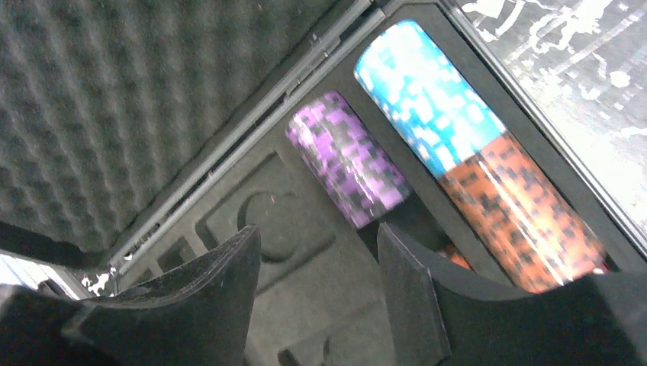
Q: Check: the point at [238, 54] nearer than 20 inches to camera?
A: yep
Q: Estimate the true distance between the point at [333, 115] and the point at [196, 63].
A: about 3.5 inches
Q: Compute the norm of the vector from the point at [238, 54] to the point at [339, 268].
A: about 5.4 inches
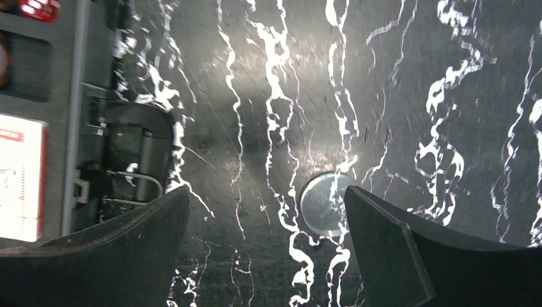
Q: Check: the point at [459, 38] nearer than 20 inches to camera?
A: yep
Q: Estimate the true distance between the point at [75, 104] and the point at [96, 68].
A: about 1.2 inches
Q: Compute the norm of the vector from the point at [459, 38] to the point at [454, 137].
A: about 3.6 inches
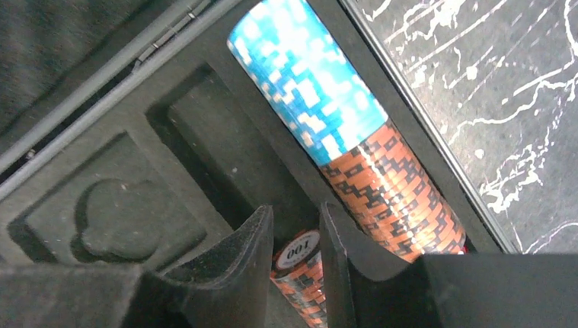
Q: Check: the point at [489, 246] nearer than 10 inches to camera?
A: yep
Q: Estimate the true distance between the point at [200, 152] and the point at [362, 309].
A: about 5.2 inches
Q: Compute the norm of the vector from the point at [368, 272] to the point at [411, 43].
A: about 6.3 inches
